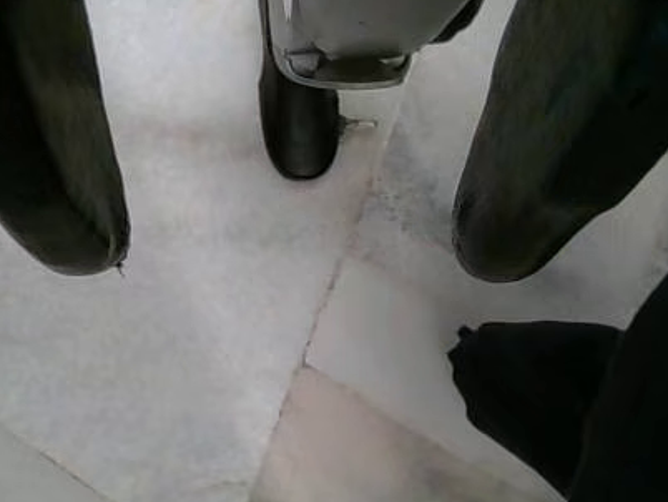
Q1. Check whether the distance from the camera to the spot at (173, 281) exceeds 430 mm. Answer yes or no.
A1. yes

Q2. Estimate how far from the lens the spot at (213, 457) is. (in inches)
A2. 24.0 in

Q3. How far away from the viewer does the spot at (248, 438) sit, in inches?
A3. 24.2 in

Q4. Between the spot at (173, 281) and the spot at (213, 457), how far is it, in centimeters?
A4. 17.2 cm

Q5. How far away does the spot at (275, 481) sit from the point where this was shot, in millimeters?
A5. 616 mm

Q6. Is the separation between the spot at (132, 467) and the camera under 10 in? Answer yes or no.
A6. no

